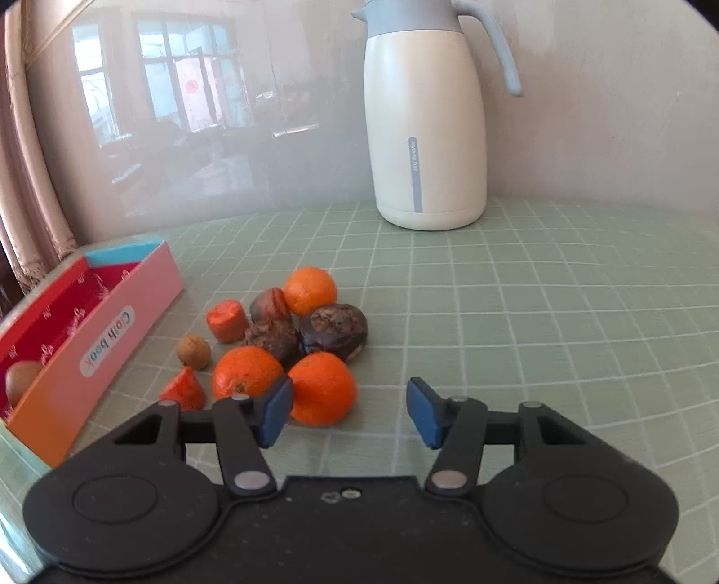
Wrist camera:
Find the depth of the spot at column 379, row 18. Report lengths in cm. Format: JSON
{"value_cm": 23.5}

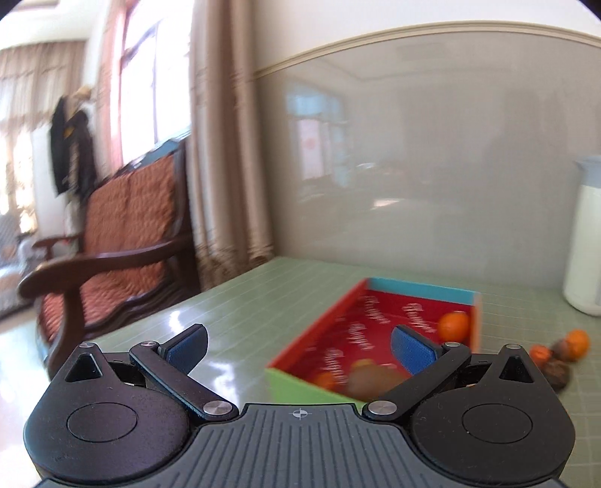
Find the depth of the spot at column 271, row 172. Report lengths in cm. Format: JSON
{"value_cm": 75.8}

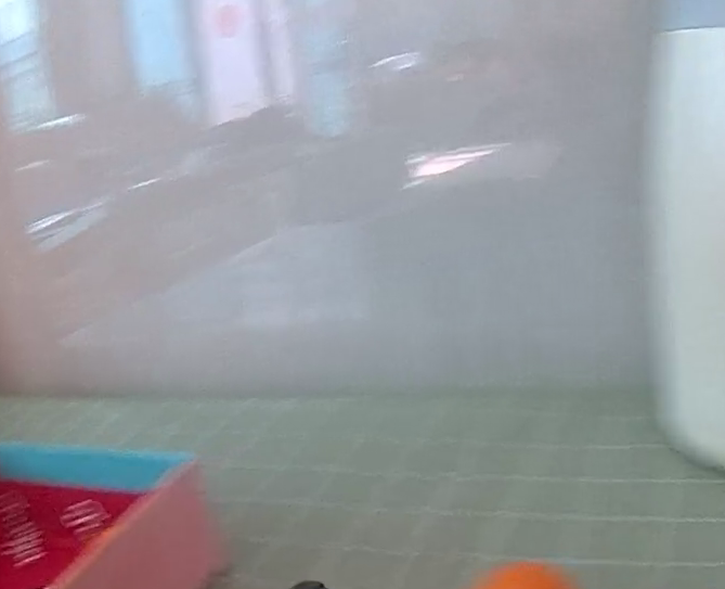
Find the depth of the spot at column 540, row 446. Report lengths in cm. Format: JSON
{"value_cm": 42.9}

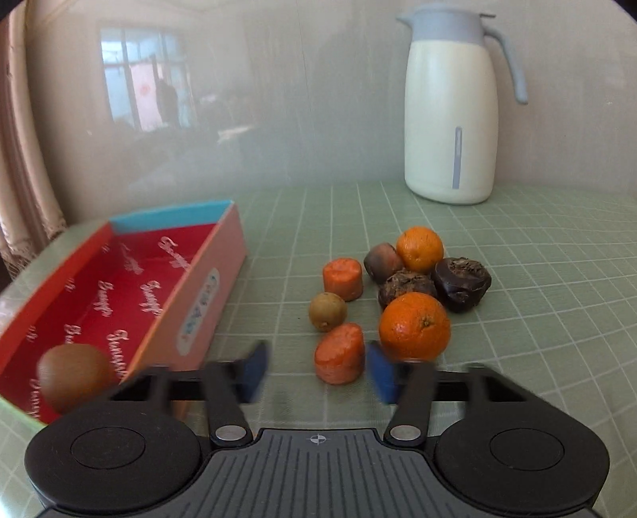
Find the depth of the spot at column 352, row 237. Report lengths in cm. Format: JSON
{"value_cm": 30.7}

